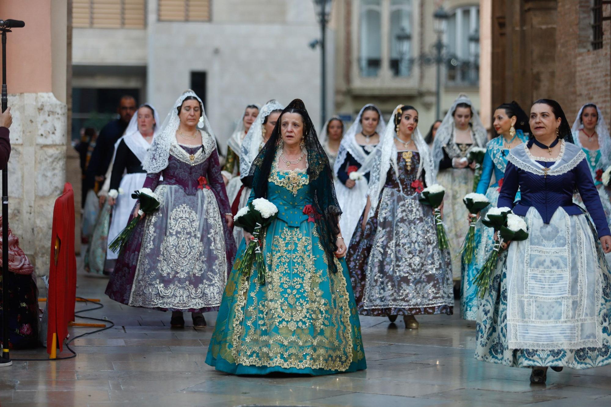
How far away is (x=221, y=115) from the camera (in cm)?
5333

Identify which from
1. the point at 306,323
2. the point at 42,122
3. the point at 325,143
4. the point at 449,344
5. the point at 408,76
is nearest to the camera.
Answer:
the point at 306,323

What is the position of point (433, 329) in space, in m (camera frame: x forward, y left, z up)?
(15.56, -1.18, -1.16)

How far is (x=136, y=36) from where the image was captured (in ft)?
178

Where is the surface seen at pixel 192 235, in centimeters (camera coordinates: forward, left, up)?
(1503, 101, -29)

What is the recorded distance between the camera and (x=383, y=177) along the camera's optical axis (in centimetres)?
1576

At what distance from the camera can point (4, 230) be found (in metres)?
12.0

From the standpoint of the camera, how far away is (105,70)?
55657mm

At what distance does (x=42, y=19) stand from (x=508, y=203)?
7387 millimetres

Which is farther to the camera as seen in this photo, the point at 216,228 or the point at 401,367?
the point at 216,228

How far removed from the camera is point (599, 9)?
24.3 m

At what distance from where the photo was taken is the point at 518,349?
1085 centimetres

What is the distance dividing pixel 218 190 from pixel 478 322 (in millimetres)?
4687

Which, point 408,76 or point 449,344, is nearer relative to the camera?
point 449,344

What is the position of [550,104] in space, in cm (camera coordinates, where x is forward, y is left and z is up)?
(1129, -164, 66)

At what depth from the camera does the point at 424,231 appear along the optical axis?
15.6m

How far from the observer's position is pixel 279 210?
1172 cm

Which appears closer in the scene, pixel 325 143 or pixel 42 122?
pixel 42 122

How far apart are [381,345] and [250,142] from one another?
435 cm

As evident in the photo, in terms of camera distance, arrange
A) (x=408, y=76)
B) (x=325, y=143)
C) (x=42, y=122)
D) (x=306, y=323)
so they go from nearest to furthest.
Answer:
(x=306, y=323)
(x=42, y=122)
(x=325, y=143)
(x=408, y=76)

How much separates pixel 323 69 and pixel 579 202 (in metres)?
26.0

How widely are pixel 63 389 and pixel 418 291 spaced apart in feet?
18.7

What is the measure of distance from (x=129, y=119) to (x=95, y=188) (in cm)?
114
